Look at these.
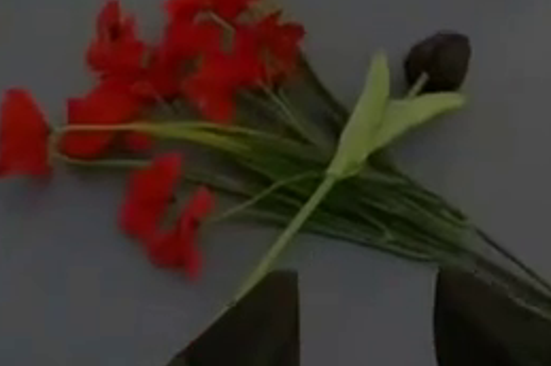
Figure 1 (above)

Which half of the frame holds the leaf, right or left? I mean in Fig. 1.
right
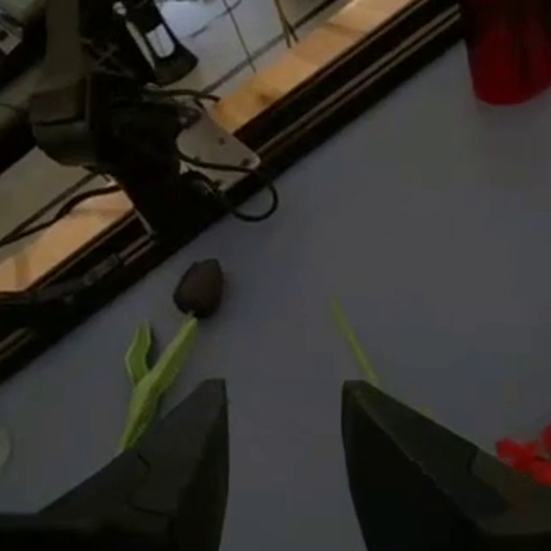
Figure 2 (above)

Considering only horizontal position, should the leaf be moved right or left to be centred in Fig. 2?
right
